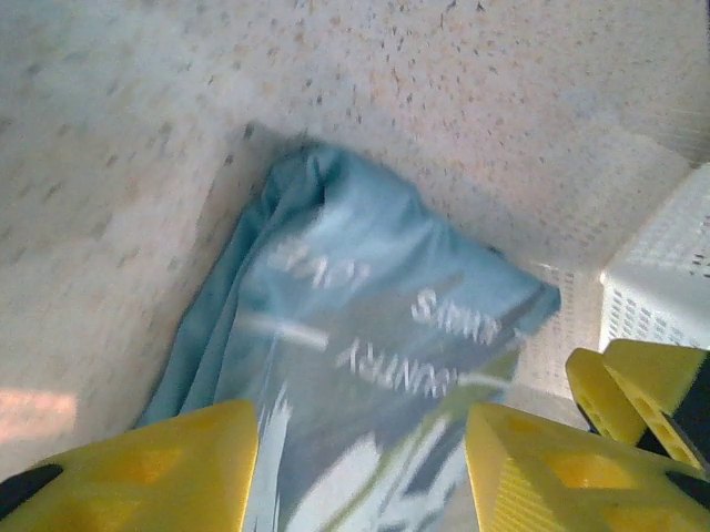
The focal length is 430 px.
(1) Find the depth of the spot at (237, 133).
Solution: Approximately 0.144m.
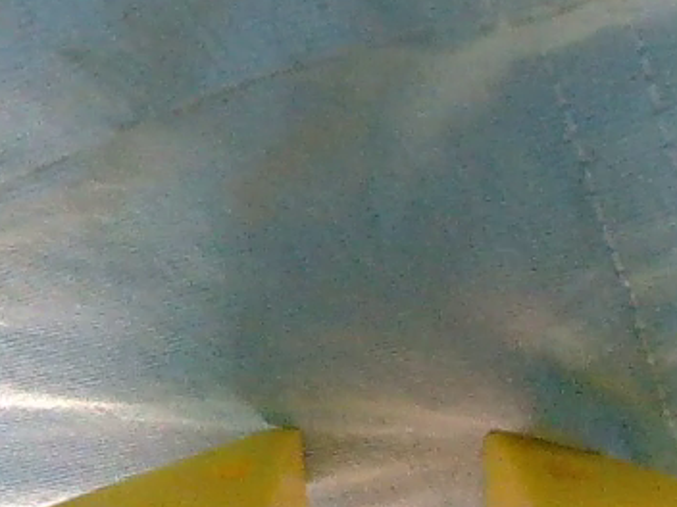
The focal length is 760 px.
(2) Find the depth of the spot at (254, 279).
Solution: Approximately 0.081m.
